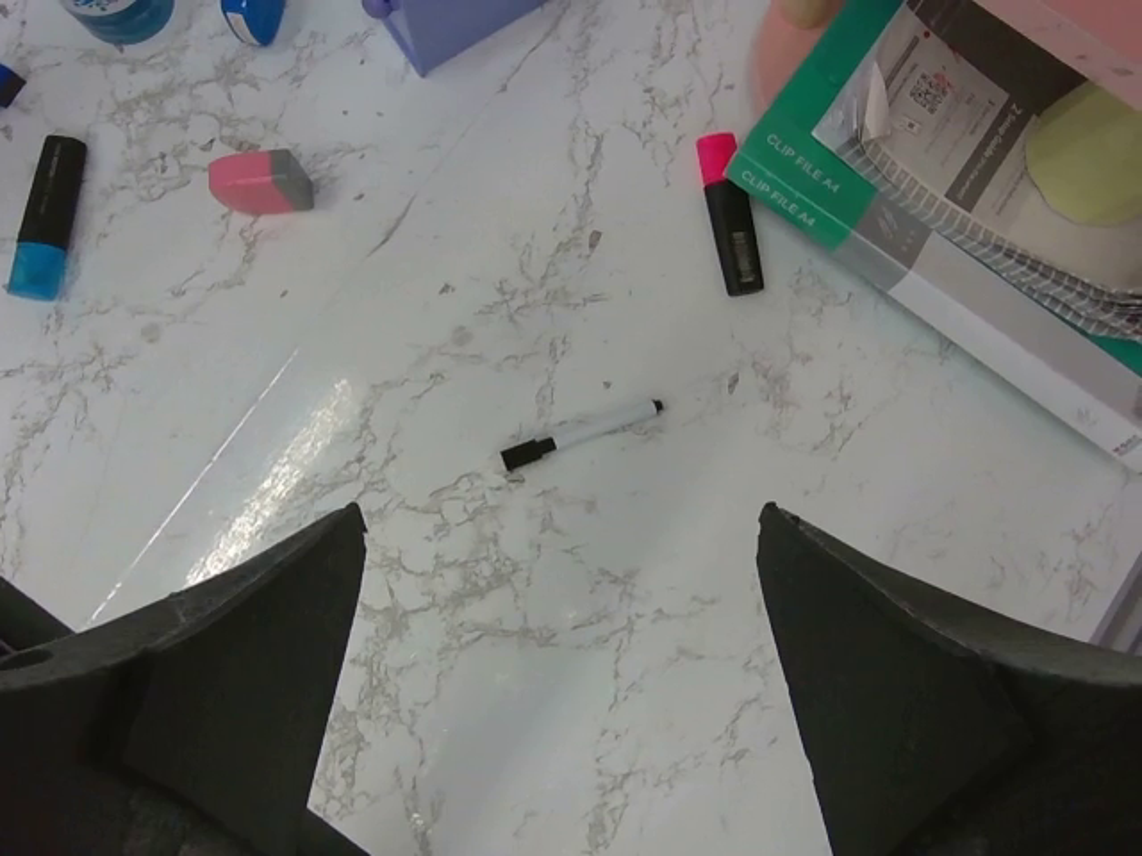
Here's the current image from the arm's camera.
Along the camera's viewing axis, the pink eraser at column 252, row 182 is 405mm out.
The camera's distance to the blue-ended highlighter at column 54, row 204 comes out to 428mm.
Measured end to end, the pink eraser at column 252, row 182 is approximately 57mm.
